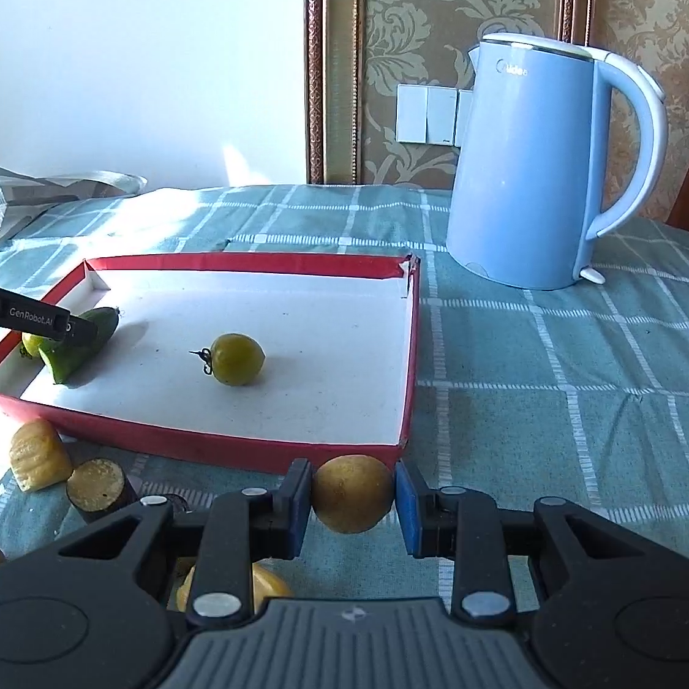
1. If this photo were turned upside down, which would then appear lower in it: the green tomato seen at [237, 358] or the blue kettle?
the blue kettle
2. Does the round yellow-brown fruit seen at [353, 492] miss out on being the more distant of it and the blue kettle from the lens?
yes
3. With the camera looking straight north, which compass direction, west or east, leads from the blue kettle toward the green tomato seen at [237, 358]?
west
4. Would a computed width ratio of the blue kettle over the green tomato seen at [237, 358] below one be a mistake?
yes
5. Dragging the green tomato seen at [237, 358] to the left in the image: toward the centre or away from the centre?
away from the centre
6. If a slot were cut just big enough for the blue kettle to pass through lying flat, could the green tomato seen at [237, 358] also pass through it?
yes
